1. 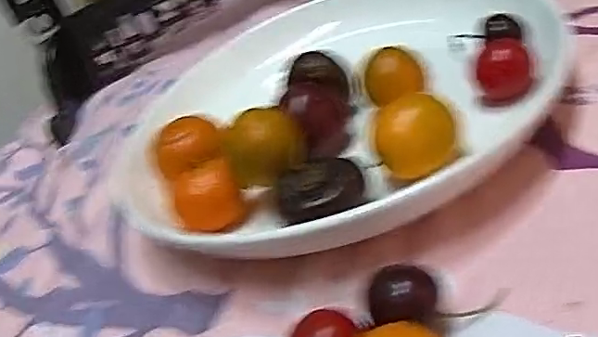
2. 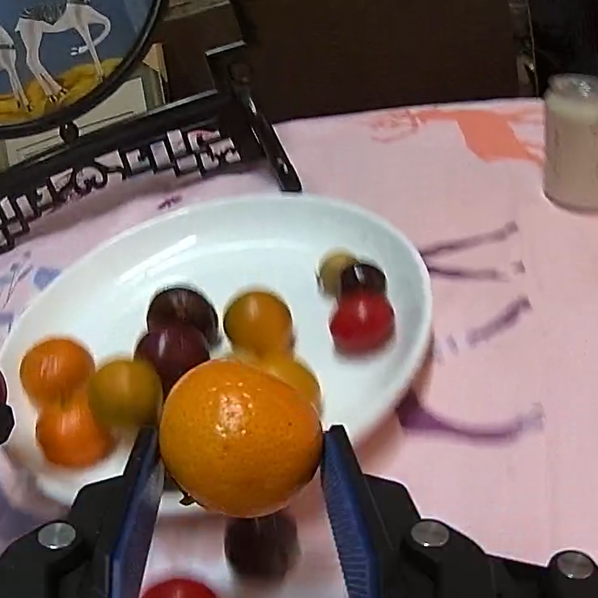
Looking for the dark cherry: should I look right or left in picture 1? right
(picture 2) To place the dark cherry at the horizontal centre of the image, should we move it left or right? right
